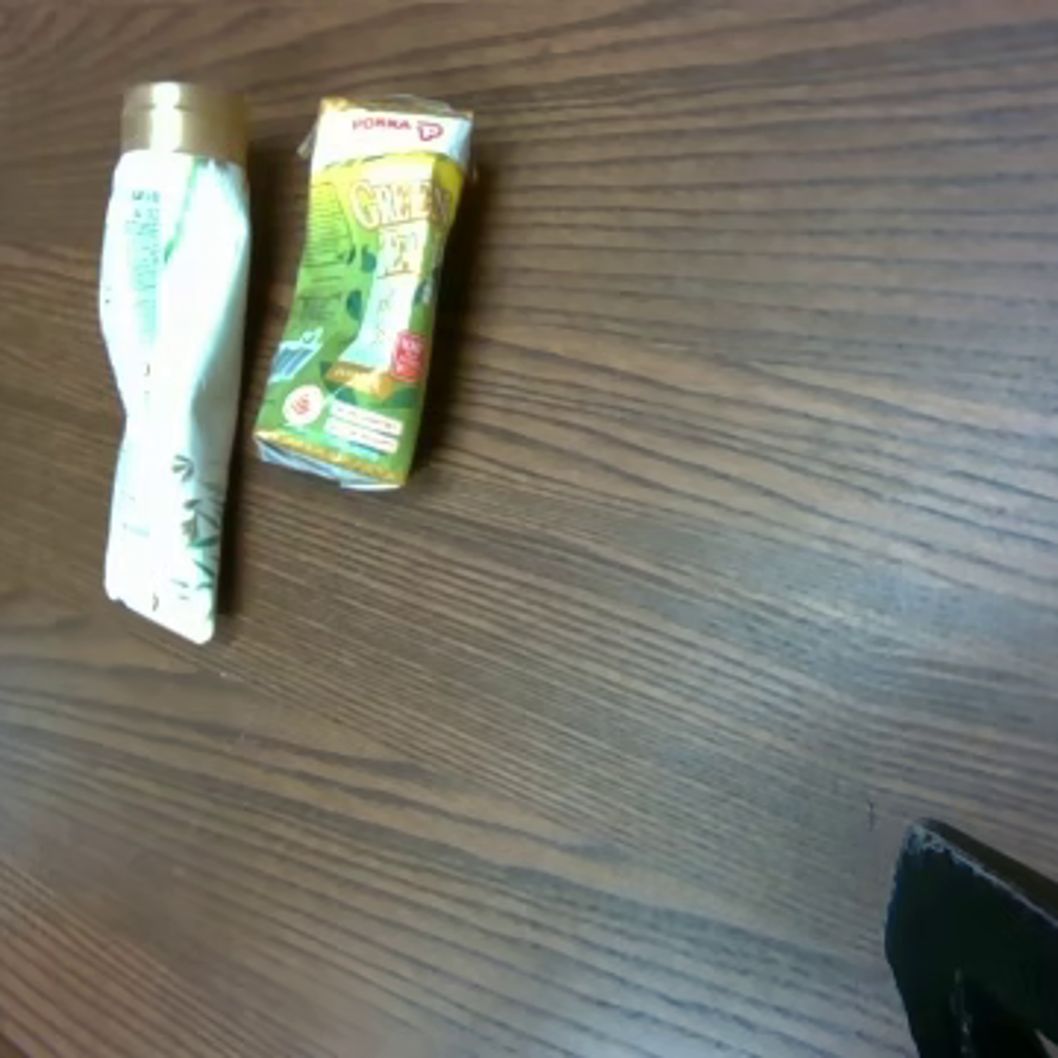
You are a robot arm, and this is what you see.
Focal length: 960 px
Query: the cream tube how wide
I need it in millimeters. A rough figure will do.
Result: 52 millimetres
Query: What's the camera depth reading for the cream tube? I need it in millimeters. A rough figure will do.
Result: 366 millimetres
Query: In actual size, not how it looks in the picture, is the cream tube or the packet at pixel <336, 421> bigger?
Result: The cream tube
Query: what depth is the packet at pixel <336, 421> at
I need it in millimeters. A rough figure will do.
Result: 324 millimetres
